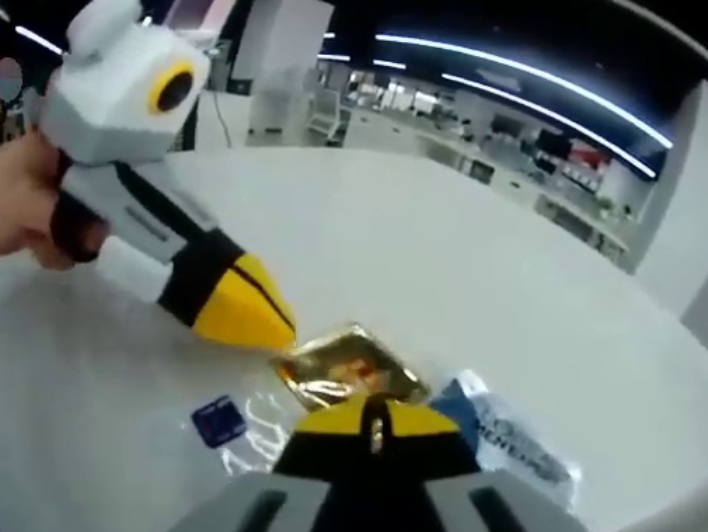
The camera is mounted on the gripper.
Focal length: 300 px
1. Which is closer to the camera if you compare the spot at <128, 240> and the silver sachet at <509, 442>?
the spot at <128, 240>
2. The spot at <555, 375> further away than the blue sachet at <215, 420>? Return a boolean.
true
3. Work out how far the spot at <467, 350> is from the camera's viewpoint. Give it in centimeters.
about 19.1 centimeters
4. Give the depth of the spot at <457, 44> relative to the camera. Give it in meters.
about 3.558 meters
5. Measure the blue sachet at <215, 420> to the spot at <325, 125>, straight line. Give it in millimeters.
about 3591 millimeters
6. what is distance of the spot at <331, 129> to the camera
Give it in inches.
about 126.2 inches
